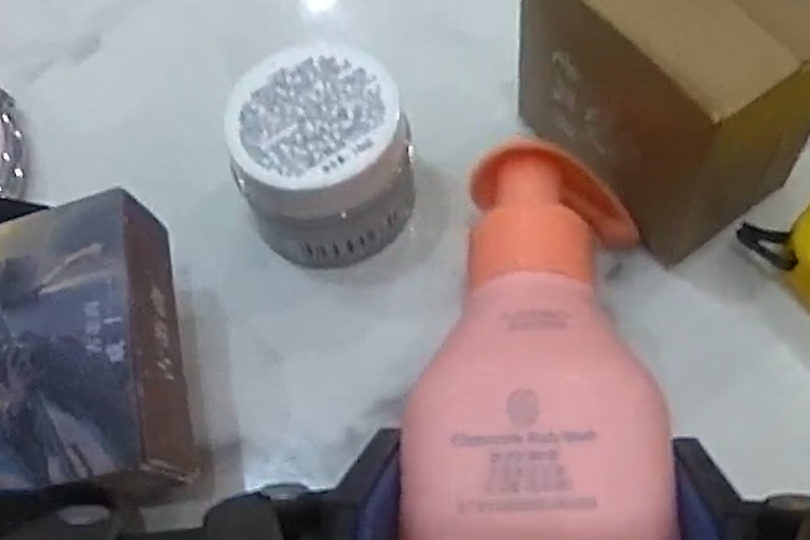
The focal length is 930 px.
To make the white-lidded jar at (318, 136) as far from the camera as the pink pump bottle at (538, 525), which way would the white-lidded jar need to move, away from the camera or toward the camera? toward the camera
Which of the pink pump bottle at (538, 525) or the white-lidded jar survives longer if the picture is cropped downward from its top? the pink pump bottle
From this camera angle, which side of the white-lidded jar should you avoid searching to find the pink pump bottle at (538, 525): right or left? left
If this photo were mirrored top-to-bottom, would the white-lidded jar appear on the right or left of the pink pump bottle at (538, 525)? left
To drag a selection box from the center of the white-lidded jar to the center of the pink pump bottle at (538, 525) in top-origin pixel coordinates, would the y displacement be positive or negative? positive
